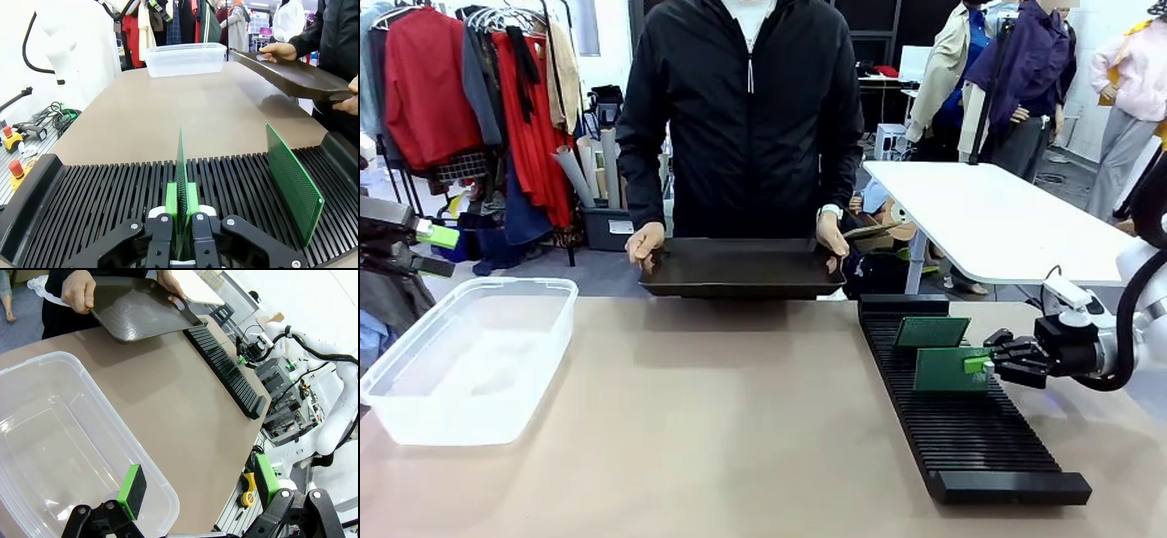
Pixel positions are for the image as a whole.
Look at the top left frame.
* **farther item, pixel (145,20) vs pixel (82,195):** pixel (145,20)
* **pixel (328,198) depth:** 18.7 cm
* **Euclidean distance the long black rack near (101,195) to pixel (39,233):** 9.3 cm
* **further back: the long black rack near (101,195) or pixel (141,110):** pixel (141,110)
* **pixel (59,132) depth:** 70.1 cm
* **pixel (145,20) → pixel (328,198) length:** 192.8 cm
